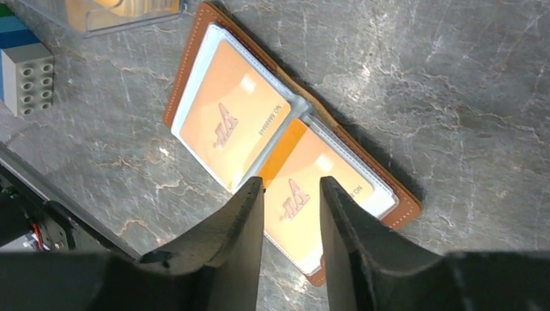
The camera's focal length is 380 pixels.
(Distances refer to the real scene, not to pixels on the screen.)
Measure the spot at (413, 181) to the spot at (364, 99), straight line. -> That's roughly 47 mm.
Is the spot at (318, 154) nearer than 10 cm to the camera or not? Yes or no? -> no
